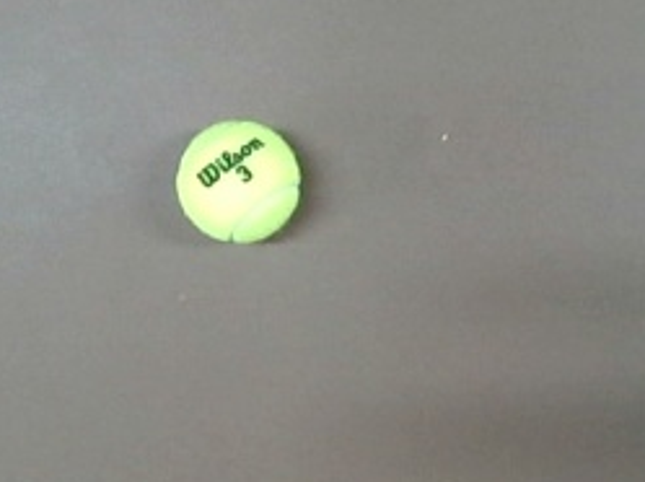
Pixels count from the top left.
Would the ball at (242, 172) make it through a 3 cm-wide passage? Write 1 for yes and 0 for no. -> 0
